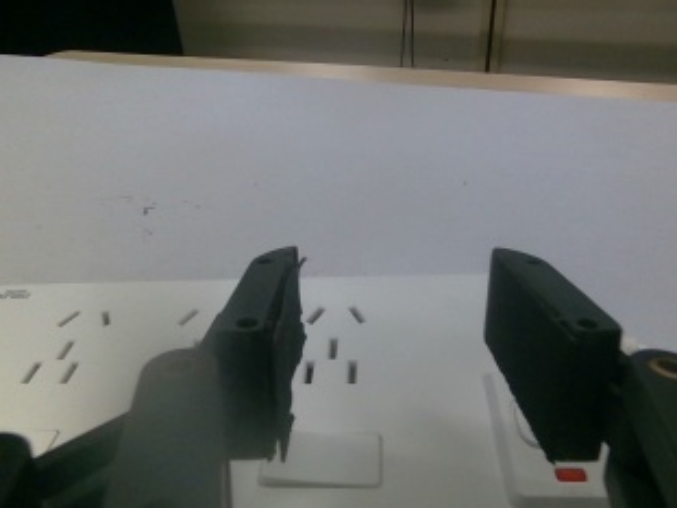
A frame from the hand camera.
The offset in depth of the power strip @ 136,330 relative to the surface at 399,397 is 31mm.
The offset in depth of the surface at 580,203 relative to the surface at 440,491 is 128mm.
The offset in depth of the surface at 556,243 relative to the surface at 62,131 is -164mm.
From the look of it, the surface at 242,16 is 1477mm from the camera.
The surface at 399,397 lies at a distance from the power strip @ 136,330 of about 92mm.
